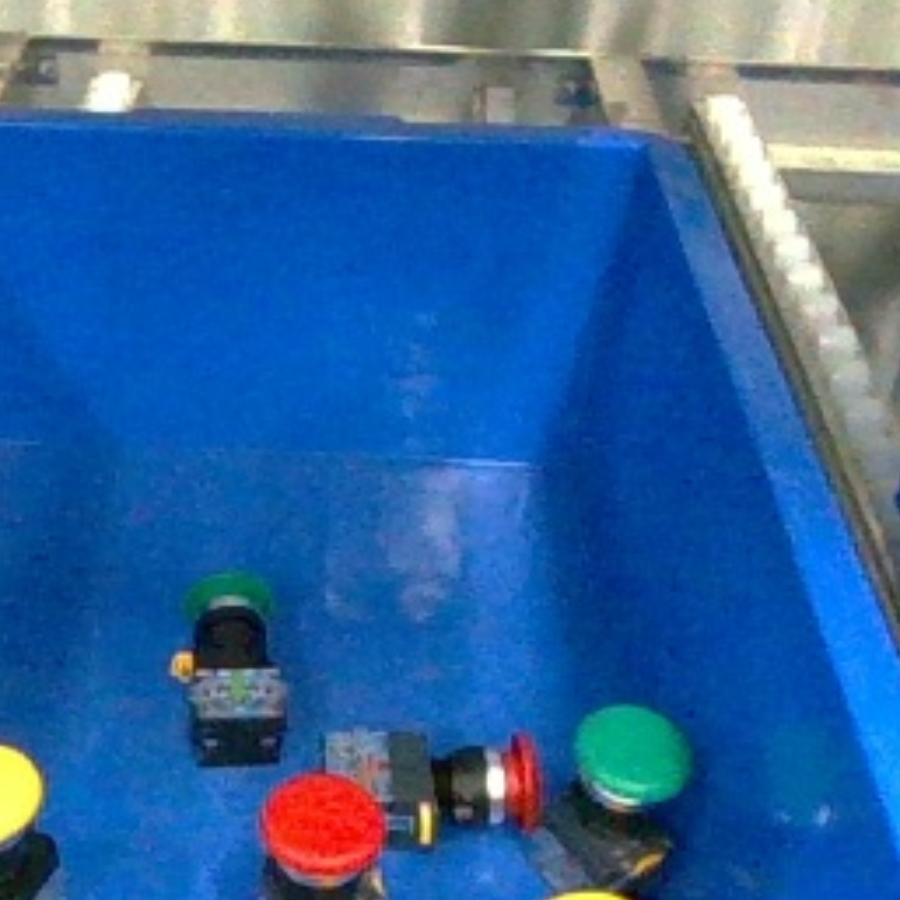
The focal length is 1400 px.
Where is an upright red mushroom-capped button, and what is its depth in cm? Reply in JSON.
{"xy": [320, 824], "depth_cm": 43.8}
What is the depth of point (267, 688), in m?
0.549
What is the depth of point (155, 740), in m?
0.564
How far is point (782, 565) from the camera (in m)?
0.395
